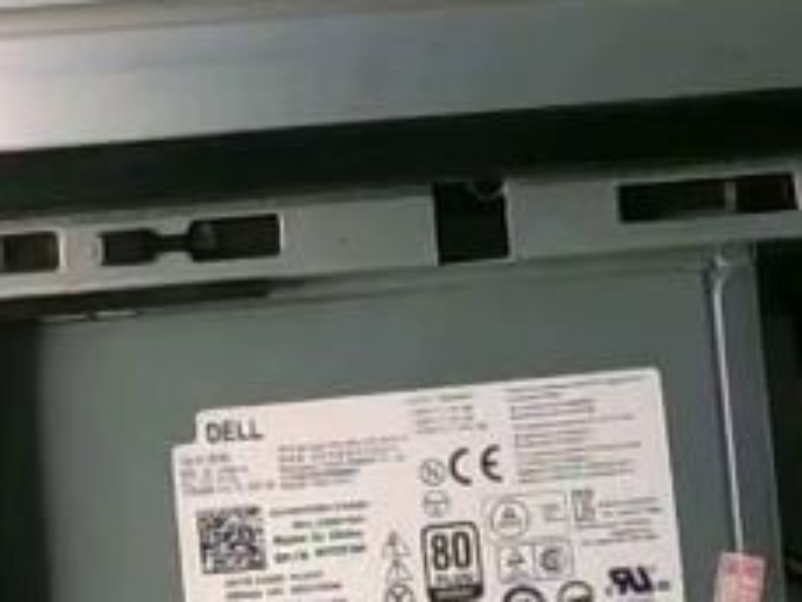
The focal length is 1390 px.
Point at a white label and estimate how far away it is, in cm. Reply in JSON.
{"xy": [443, 523], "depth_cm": 21.6}
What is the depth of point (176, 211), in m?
0.21
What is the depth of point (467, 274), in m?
0.22
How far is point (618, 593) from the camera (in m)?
0.22
